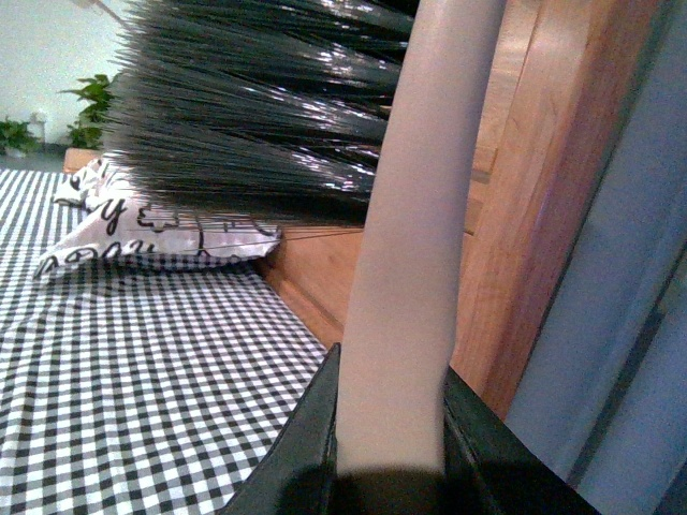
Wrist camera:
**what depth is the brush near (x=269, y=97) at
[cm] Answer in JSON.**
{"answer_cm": 11.5}

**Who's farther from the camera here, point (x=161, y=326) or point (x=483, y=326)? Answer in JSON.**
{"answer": "point (x=161, y=326)"}

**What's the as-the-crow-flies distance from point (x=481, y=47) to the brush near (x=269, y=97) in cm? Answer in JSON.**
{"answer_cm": 5.6}

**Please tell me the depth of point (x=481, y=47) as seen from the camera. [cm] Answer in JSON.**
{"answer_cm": 8.6}

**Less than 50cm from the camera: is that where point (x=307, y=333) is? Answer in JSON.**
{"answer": false}

